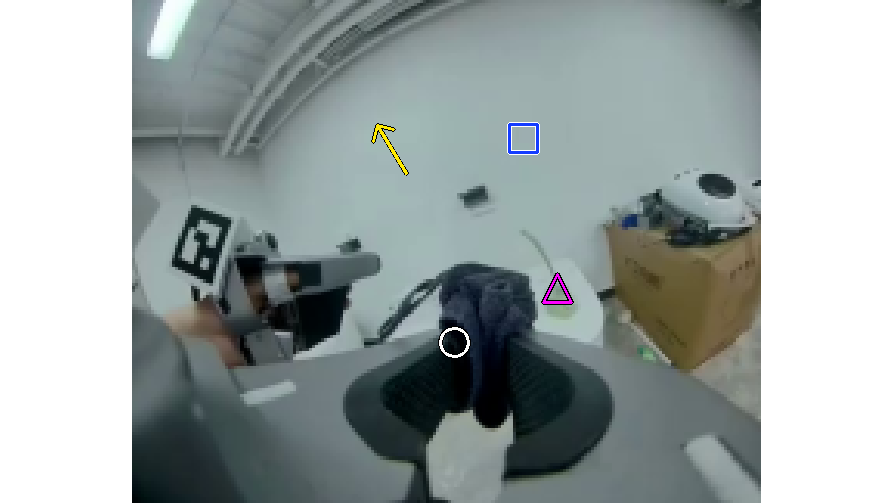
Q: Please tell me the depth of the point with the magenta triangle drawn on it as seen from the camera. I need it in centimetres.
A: 74.3cm
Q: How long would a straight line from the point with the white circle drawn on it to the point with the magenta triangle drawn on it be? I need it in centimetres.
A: 82.0cm
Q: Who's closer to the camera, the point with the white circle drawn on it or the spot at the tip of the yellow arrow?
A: The point with the white circle drawn on it
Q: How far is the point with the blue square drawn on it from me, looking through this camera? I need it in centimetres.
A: 104.2cm
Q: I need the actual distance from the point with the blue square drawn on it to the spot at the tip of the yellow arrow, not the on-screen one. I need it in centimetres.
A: 109.5cm
